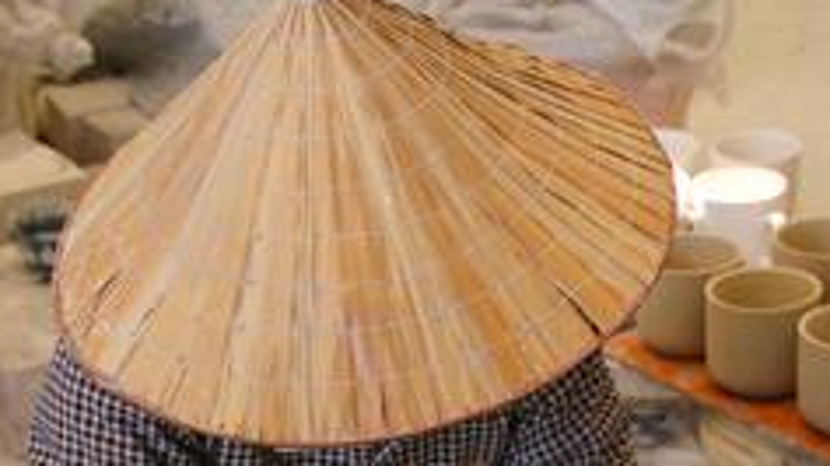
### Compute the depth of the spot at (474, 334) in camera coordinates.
2.01 m

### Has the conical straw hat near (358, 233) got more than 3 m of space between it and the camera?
no

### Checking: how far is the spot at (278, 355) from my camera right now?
1.99 m

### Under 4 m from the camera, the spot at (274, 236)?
yes

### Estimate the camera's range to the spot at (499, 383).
2.00 m

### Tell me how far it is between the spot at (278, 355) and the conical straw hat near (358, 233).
0.09 m

